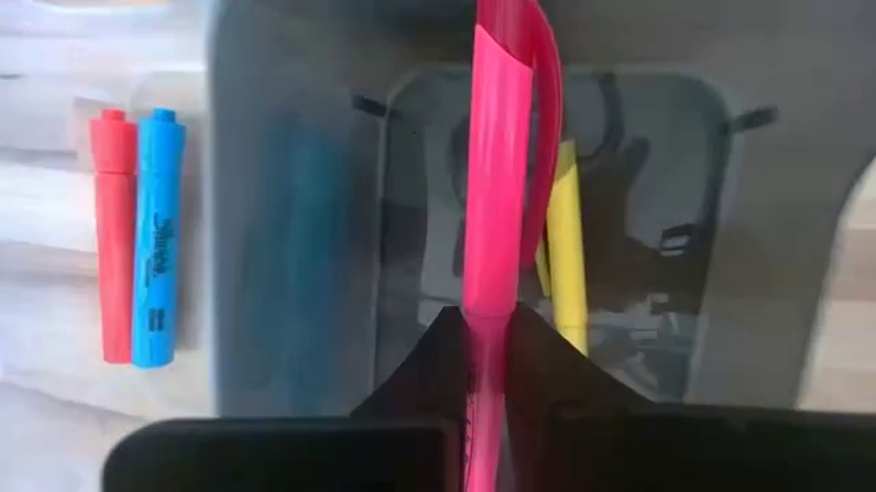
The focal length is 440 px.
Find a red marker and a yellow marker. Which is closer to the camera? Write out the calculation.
Red marker: at (114, 131), depth ≈ 20.4 cm
Yellow marker: at (564, 205), depth ≈ 16.0 cm
Comparison: 16.0 < 20.4
Answer: yellow marker
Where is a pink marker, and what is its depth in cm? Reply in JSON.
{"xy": [515, 45], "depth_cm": 8.5}
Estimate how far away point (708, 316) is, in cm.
15.7
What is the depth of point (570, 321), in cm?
16.5
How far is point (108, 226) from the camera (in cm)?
20.9
